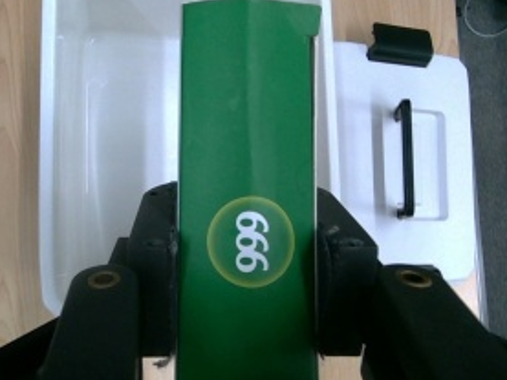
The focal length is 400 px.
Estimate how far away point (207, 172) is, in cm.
8.4
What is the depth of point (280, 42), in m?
0.09
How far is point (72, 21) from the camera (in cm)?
29.5
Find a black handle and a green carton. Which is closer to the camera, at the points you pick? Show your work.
Black handle: pixel (403, 108), depth ≈ 34.7 cm
Green carton: pixel (248, 189), depth ≈ 8.2 cm
Compare the depths: 8.2 < 34.7
Answer: green carton
